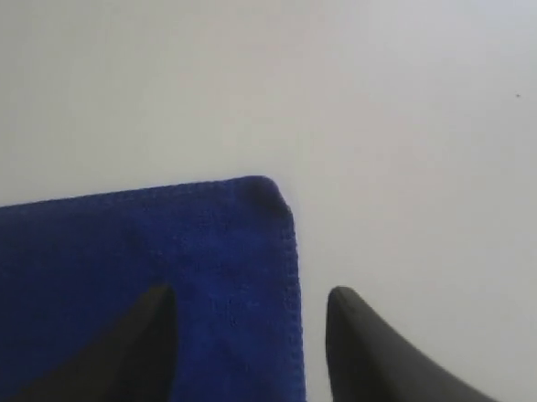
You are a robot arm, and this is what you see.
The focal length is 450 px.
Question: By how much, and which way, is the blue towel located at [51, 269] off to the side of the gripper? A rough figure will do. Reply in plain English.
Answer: With respect to the gripper tips, the lateral displacement of the blue towel is 78 millimetres to the left.

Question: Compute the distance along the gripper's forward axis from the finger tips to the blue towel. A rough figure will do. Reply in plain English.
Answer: Only counting the approach direction, the blue towel is forward of the fingertip plane by 60 millimetres.

